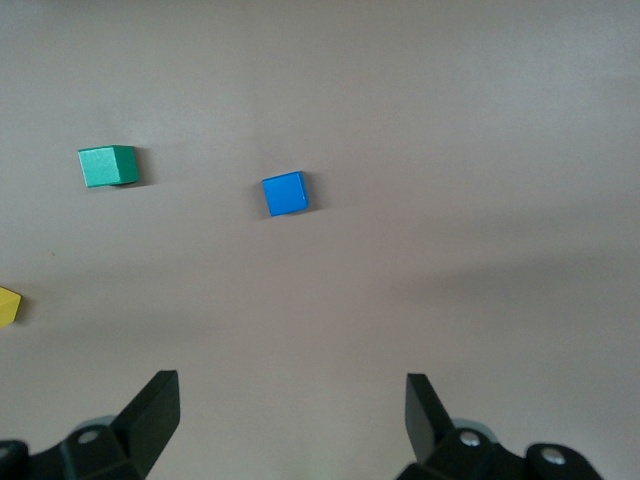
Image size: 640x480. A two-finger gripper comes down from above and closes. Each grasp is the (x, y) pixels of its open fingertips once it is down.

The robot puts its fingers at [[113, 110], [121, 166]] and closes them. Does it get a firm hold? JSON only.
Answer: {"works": false, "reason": "finger_hits_object"}

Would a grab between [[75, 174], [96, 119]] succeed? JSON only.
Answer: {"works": false, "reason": "slips"}

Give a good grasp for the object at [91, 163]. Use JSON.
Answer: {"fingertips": [[108, 142], [118, 189]]}

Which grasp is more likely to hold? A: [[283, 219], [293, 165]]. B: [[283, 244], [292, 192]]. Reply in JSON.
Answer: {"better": "A", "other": "finger_hits_object"}

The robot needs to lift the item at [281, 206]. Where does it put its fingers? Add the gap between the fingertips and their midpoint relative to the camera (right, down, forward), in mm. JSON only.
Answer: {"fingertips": [[262, 198], [314, 186]], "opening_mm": 74, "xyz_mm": [-47, -68, 533]}

